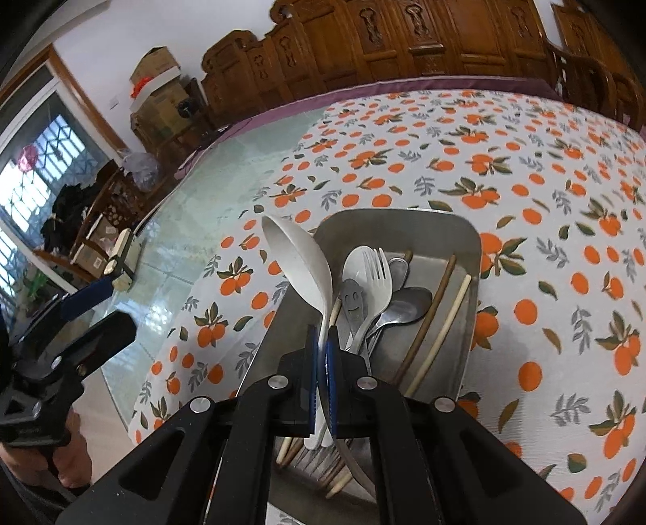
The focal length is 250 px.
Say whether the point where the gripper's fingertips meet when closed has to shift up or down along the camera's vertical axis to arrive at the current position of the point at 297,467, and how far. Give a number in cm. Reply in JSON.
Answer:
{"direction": "down", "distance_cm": 10.9}

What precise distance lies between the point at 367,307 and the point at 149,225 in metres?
0.72

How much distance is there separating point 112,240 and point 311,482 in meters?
1.56

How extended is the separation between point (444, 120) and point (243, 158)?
0.46 m

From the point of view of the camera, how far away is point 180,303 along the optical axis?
323 mm

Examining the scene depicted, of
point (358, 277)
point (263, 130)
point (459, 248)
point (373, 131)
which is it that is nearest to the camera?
point (459, 248)

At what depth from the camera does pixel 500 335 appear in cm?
14.1

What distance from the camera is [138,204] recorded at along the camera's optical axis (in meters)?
1.11

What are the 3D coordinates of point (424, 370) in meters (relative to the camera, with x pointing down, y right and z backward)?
(0.067, 0.070, -0.151)

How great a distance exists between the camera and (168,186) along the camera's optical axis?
148.8 centimetres

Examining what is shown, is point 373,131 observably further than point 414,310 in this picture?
Yes

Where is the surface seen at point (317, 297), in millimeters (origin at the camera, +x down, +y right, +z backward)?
(14, -2, -134)

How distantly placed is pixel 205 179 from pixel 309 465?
67.6 centimetres

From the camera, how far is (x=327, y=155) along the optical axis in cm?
37.2

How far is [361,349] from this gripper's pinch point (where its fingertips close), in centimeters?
5.6

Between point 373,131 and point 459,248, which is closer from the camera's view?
point 459,248

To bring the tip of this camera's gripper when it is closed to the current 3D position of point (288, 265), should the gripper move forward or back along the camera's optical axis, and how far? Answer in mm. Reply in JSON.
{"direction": "forward", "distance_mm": 20}

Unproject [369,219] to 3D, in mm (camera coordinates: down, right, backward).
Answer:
(-42, 38, -191)

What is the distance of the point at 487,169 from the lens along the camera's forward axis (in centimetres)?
22.5

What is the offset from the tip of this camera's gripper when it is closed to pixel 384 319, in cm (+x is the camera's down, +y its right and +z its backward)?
(-0.1, 4.6, -5.0)

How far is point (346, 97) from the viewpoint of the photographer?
0.86 metres

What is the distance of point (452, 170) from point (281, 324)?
25.2 cm

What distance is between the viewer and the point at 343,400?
7.3 cm

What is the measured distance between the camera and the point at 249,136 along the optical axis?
65.9cm

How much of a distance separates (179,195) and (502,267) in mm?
771

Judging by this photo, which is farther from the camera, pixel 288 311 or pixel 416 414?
pixel 288 311

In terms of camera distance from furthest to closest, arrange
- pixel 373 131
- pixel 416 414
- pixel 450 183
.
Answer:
pixel 373 131
pixel 450 183
pixel 416 414
